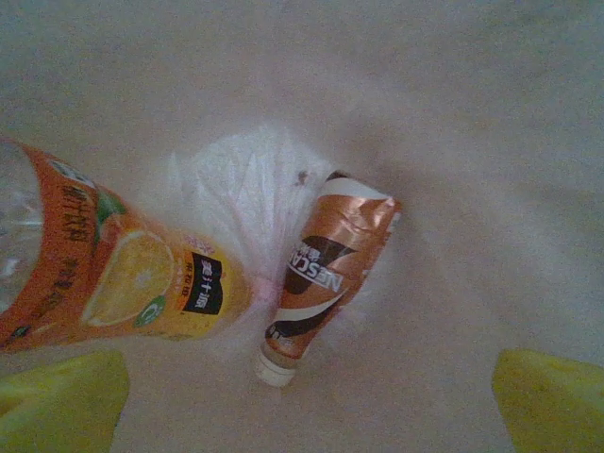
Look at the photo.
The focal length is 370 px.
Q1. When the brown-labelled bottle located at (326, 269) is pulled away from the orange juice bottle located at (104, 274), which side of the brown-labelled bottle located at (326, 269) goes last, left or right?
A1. left

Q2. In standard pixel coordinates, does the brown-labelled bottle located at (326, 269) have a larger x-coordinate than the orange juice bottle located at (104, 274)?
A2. yes

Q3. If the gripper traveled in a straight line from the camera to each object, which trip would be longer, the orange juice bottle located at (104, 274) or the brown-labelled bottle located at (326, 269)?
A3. the brown-labelled bottle

